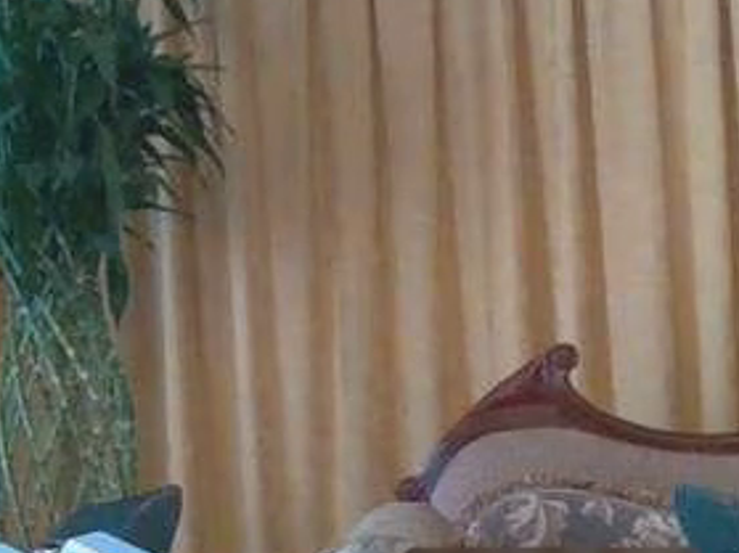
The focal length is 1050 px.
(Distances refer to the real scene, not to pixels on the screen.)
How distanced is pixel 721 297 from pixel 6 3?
5.692 ft

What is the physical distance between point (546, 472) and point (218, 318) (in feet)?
3.738

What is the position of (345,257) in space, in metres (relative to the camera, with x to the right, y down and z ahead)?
(-0.061, -0.050, 2.719)

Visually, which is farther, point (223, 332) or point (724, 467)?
point (223, 332)

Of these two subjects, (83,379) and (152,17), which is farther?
(152,17)

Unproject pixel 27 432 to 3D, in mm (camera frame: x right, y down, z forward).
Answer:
(-690, 315, 2114)

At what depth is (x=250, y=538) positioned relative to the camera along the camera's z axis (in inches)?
107.75

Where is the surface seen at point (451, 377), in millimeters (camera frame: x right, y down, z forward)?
(211, 256, 2671)

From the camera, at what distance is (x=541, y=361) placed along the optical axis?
6.832 ft

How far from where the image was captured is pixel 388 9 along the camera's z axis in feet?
8.804

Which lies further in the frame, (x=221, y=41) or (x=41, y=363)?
(x=221, y=41)

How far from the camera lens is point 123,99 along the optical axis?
207.9 centimetres

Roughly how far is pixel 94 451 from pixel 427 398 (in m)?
0.900

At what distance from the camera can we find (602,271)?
102.22 inches

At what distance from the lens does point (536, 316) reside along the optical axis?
2.611 metres

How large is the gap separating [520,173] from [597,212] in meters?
0.215

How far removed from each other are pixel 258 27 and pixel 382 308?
2.660 feet

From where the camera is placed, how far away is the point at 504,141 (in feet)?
8.595

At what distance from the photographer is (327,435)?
9.061 ft

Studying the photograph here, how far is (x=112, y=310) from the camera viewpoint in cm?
232.1

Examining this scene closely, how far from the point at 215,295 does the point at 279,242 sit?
0.735 feet
